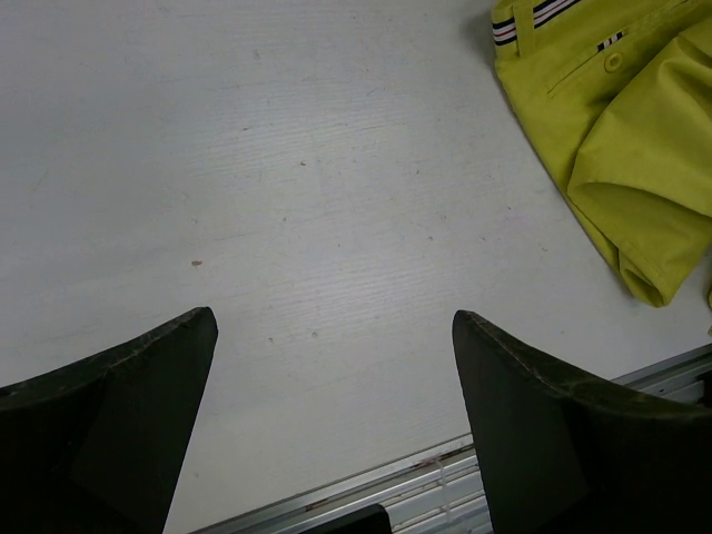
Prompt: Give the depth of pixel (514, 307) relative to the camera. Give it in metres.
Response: 0.401 metres

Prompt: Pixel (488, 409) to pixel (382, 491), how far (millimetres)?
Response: 321 millimetres

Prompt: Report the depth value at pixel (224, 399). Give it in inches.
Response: 13.1 inches

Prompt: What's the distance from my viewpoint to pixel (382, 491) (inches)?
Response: 15.3 inches

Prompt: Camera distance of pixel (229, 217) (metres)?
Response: 0.313 metres

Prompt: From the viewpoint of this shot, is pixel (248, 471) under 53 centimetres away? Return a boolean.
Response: True

